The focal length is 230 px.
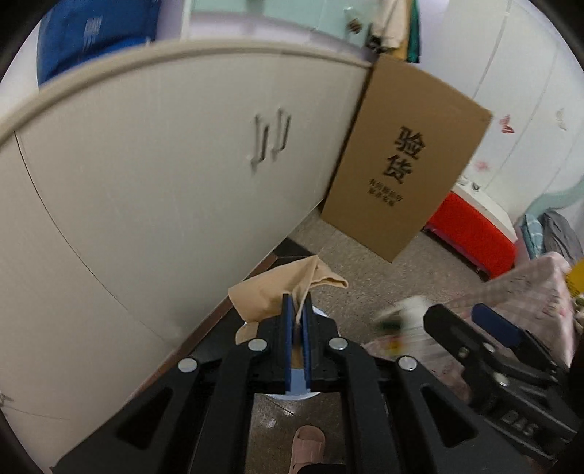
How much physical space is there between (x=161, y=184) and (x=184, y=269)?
0.21 meters

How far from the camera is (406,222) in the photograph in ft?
2.83

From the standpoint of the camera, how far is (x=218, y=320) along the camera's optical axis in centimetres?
72.6

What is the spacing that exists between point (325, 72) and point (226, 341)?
84.0 cm

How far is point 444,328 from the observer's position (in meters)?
0.09

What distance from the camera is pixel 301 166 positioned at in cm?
63.0

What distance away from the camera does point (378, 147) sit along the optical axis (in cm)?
73.7

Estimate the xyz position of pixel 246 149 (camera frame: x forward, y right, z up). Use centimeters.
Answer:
(37.2, -8.5, 16.9)

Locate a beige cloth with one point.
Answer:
[263, 292]

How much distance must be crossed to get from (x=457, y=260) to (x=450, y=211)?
36.2 centimetres

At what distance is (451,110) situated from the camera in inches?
19.27

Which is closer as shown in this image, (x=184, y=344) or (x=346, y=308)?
(x=184, y=344)

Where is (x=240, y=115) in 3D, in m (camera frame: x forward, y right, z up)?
(0.302, -0.083, 0.200)

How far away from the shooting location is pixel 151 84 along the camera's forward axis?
15.1 cm

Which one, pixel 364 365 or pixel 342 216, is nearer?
pixel 364 365

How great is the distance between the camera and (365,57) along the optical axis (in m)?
0.68

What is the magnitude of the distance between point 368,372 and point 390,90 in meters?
0.81

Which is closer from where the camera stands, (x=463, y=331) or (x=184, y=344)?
(x=463, y=331)
